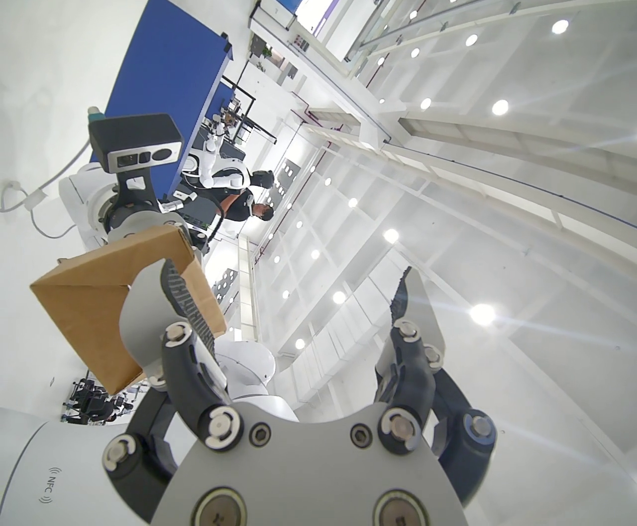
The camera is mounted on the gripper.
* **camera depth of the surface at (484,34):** 412 centimeters
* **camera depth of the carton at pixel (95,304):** 13 centimeters
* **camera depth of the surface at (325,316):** 669 centimeters
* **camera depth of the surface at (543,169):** 321 centimeters
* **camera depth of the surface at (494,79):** 378 centimeters
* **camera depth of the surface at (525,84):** 334 centimeters
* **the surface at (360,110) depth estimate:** 596 centimeters
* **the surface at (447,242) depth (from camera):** 441 centimeters
